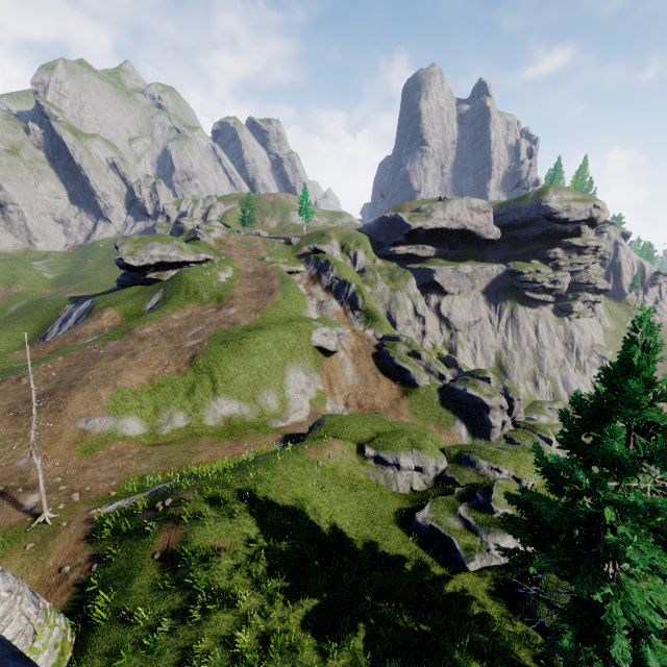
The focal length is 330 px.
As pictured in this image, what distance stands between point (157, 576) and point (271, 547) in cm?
423

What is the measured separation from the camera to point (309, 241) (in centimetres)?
6806

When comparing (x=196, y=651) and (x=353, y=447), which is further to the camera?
(x=353, y=447)

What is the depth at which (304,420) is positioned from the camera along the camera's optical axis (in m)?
29.0

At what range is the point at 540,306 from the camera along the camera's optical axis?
71.1m

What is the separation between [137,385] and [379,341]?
2655cm

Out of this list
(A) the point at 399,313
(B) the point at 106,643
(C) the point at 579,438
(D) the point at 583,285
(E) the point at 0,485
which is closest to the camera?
(C) the point at 579,438

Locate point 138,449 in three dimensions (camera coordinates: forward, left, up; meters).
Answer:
(21.92, 12.84, -7.64)

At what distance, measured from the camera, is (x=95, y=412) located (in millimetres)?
23141

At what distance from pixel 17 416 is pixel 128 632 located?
19021mm

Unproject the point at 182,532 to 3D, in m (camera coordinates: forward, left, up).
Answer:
(13.54, 6.11, -8.06)

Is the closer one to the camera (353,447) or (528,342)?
(353,447)

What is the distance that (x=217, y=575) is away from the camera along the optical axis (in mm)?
12125

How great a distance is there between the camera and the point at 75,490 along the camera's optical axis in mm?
17766

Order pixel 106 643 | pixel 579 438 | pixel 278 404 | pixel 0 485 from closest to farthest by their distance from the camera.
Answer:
pixel 579 438 → pixel 106 643 → pixel 0 485 → pixel 278 404

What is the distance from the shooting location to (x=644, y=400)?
29.9ft

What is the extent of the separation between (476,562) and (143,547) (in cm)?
1408

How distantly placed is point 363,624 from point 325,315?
3530 cm

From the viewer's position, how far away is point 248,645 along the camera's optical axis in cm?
1059

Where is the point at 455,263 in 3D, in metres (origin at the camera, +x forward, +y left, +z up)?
(69.06, -25.36, 14.57)

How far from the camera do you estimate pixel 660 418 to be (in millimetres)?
8766

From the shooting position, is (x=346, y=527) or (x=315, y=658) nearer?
(x=315, y=658)

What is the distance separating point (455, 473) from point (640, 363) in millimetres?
14150
